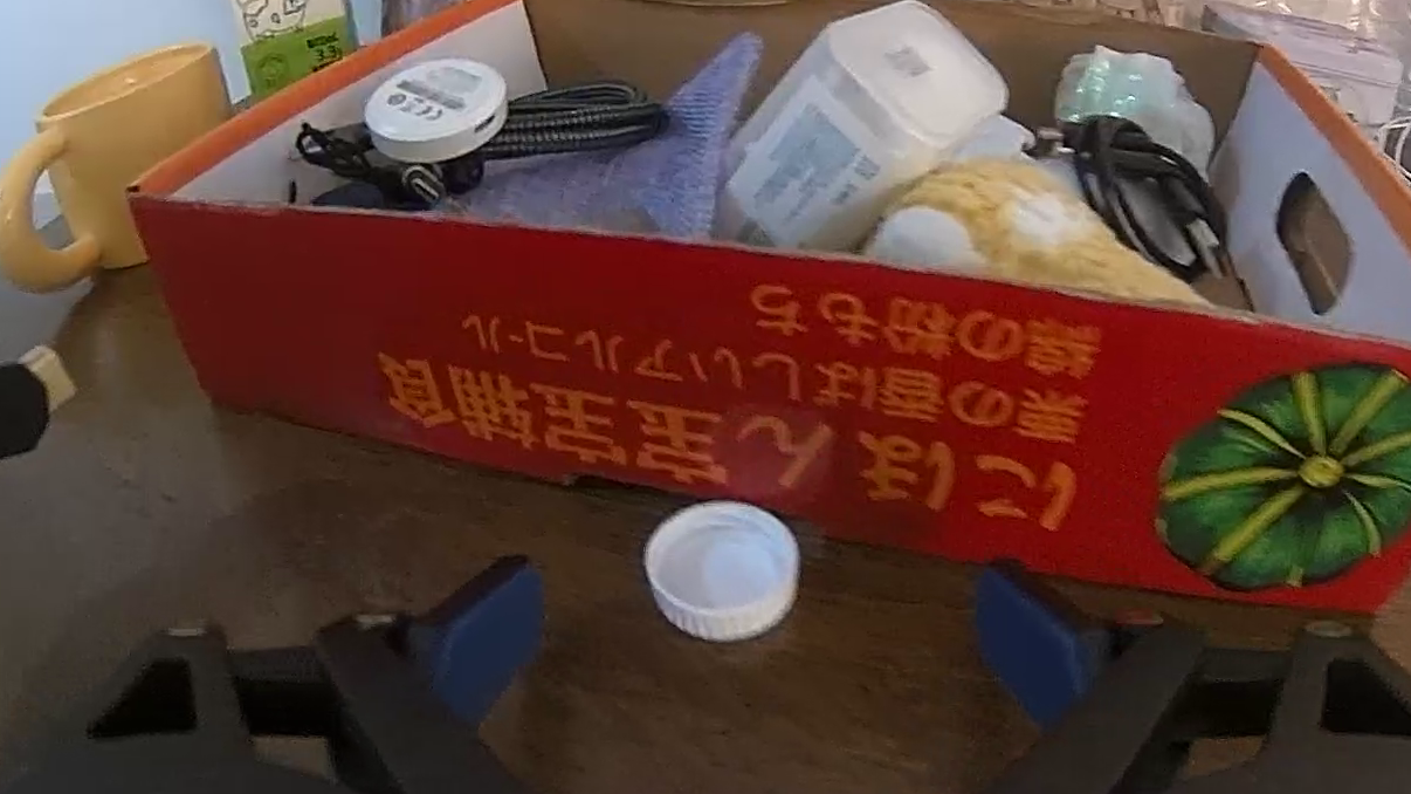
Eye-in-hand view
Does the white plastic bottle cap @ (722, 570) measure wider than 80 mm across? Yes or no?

No.

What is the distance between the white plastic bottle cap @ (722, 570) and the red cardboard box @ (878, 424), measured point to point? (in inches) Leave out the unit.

1.7

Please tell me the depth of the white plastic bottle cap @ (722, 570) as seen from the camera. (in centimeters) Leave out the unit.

16.8

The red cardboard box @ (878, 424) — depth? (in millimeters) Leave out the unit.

159

